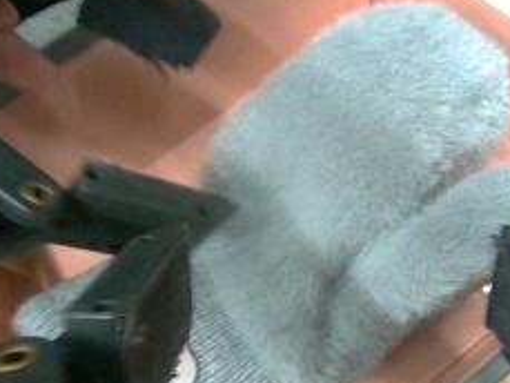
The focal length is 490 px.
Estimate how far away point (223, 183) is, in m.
0.172
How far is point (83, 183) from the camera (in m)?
0.127
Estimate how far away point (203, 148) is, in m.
0.260
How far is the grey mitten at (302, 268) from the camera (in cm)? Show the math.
Physical size: about 9.1 cm
Opposite edges: (212, 160), (379, 360)
Size in the image = sqrt((379 - 212)^2 + (360 - 160)^2) = 261 px
Distance = focal length * physical size / size in the image = 490 * 9.1 / 261 = 17.1 cm
